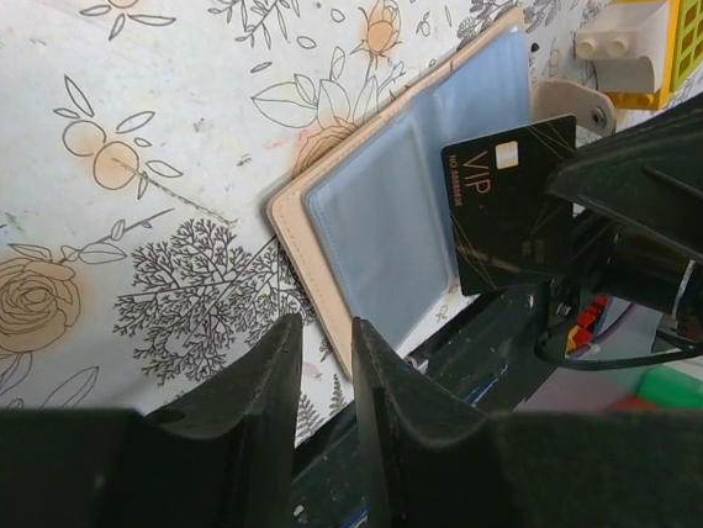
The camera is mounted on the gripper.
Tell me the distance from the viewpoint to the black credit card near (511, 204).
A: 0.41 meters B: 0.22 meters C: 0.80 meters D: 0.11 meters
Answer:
B
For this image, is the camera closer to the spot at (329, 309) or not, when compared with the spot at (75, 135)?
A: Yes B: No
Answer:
B
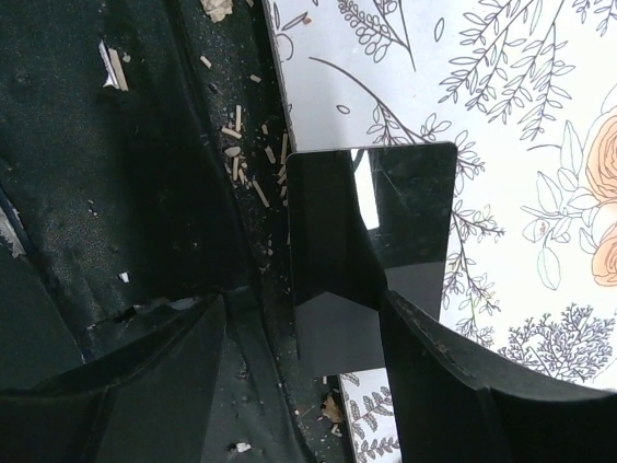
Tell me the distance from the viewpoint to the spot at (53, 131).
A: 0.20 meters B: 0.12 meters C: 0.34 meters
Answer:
B
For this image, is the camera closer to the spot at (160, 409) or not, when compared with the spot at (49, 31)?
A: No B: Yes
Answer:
B
